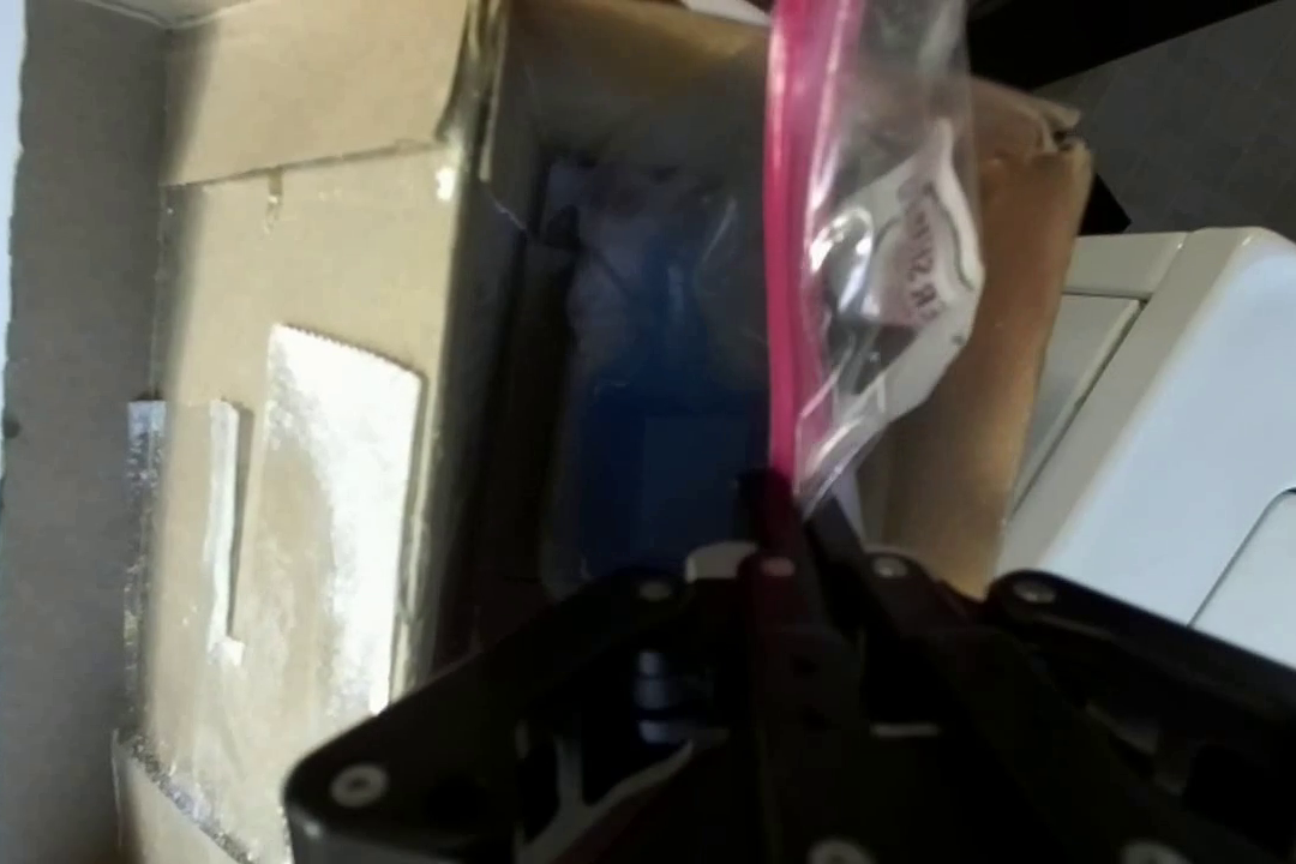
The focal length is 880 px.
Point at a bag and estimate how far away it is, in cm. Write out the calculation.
Pixel: (888, 264)
Edges: (764, 258), (979, 251)
Size in the image = √((979 - 764)² + (258 - 251)²) = 215 px
Actual size ≈ 3.5 cm
Distance = focal length · actual size / size in the image = 880 · 3.5 / 215 = 14.3 cm
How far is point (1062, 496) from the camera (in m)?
0.398
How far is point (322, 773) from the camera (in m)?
0.087
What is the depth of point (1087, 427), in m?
0.403
